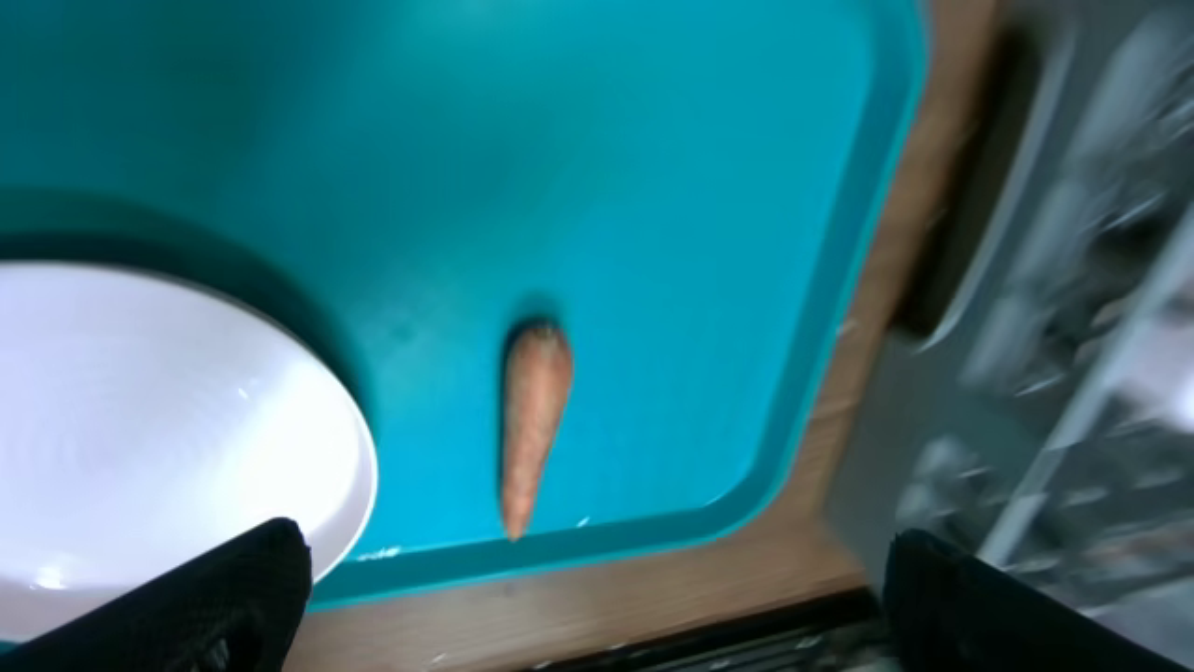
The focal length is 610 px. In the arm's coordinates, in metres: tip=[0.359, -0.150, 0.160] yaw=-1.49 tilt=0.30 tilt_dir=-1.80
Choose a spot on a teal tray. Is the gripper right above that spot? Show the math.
Teal tray: pixel (424, 168)
Where the gripper would land: (475, 210)
Offset right in the image ≈ -0.016 m
Offset up in the image ≈ 0.017 m
Image right, in the arm's axes = (cos(yaw), sin(yaw)) = (cos(-1.49), sin(-1.49)) = (0.081, -0.997)
Image up, in the arm's axes = (-sin(yaw), cos(yaw)) = (0.997, 0.081)
Move = offset right · image right + offset up · image up = -0.016 · (0.081, -0.997) + 0.017 · (0.997, 0.081) = (0.016, 0.017) m
New position = tip + move = (0.359, -0.150) + (0.016, 0.017) = (0.375, -0.133) m
Length of the move = √(0.016² + 0.017²) = 0.023 m
Lined up (within 0.02 m)? 0.023 ≥ 0.02, so no
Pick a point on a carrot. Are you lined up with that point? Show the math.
Carrot: pixel (536, 357)
Where the gripper would land: (475, 210)
Offset right in the image ≈ 0.017 m
Offset up in the image ≈ -0.055 m
Image right, in the arm's axes = (cos(yaw), sin(yaw)) = (cos(-1.49), sin(-1.49)) = (0.081, -0.997)
Image up, in the arm's axes = (-sin(yaw), cos(yaw)) = (0.997, 0.081)
Move = offset right · image right + offset up · image up = 0.017 · (0.081, -0.997) + (-0.055) · (0.997, 0.081) = (-0.053, -0.021) m
New position = tip + move = (0.359, -0.150) + (-0.053, -0.021) = (0.306, -0.171) m
Length of the move = √((-0.053)² + (-0.021)²) = 0.057 m
Lined up (within 0.02 m)? 0.057 ≥ 0.02, so no
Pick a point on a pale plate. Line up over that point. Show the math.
Pale plate: pixel (183, 432)
Where the gripper would land: (475, 210)
Offset right in the image ≈ -0.122 m
Offset up in the image ≈ -0.077 m
Image right, in the arm's axes = (cos(yaw), sin(yaw)) = (cos(-1.49), sin(-1.49)) = (0.081, -0.997)
Image up, in the arm's axes = (-sin(yaw), cos(yaw)) = (0.997, 0.081)
Move = offset right · image right + offset up · image up = -0.122 · (0.081, -0.997) + (-0.077) · (0.997, 0.081) = (-0.087, 0.115) m
New position = tip + move = (0.359, -0.150) + (-0.087, 0.115) = (0.272, -0.035) m
Length of the move = √((-0.087)² + 0.115²) = 0.144 m
Lined up before the move (within 0.02 m)? 0.144 ≥ 0.02, so no
